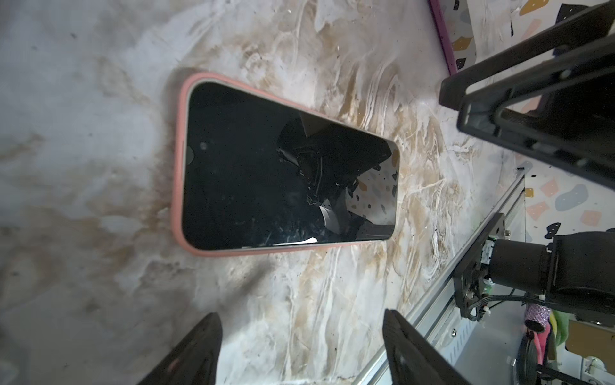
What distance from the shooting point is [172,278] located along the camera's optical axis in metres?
0.098

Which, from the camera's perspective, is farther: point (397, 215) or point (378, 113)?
point (397, 215)

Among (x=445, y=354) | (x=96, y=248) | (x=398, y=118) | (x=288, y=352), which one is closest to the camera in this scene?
(x=96, y=248)

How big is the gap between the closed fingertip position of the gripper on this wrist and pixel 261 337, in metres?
0.044

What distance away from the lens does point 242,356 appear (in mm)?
118

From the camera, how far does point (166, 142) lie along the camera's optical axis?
0.094 m

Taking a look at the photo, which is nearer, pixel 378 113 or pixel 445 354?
pixel 378 113

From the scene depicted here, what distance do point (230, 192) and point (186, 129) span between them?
3.1 centimetres

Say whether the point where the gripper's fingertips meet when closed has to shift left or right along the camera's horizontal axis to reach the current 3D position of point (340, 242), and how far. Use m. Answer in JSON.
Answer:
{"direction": "right", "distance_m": 0.026}

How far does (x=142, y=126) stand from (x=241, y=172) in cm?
4.3

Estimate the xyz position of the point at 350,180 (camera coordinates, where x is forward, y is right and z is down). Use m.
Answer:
(0.150, 0.033, -0.014)

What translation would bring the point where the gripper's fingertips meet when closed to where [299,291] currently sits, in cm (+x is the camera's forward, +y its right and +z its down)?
(4.5, -0.1, 0.3)

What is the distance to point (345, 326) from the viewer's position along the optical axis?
0.540ft

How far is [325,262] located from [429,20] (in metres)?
0.253

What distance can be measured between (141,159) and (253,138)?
48mm

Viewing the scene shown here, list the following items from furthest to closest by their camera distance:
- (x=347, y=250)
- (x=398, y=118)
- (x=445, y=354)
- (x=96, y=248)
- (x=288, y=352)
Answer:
(x=445, y=354) > (x=398, y=118) > (x=347, y=250) > (x=288, y=352) > (x=96, y=248)

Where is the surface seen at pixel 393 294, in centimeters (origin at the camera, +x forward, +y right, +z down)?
(20.2, 8.4, 8.0)

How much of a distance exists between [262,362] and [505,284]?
35.4cm

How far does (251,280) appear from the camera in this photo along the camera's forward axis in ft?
0.393

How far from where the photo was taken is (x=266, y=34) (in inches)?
4.71

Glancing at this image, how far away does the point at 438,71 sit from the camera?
238 millimetres

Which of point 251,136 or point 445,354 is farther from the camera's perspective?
point 445,354

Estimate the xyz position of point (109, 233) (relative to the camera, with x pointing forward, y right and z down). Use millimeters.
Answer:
(85, -76, 11)

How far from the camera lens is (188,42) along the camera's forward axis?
0.098 m

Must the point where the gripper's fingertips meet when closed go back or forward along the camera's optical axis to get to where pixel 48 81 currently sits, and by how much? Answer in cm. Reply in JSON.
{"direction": "back", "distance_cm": 2.0}

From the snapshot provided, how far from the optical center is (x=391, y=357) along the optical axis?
85mm

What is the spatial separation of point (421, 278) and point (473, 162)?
19.1 centimetres
